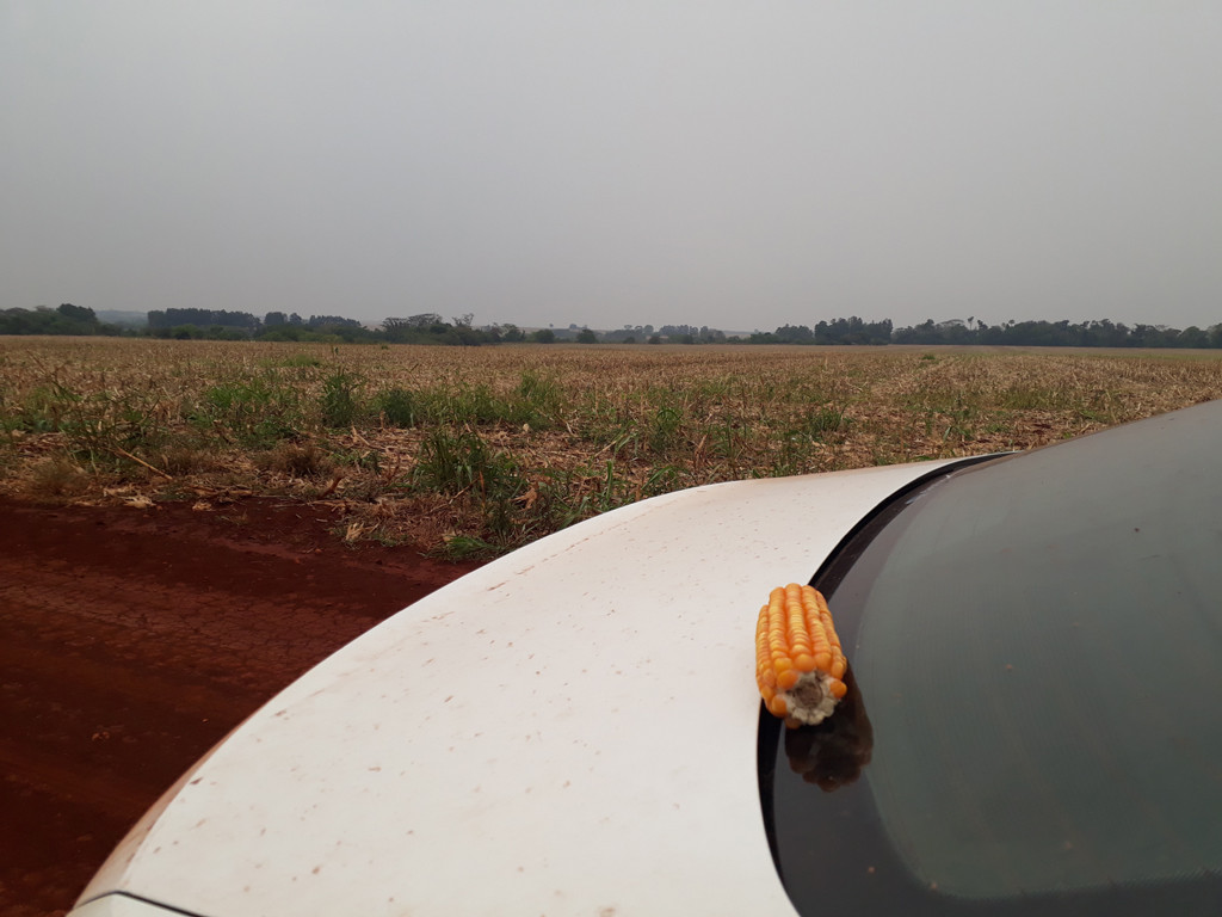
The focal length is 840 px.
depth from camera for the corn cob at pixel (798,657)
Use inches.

19.5 in.

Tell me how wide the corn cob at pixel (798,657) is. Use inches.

2.1 in.

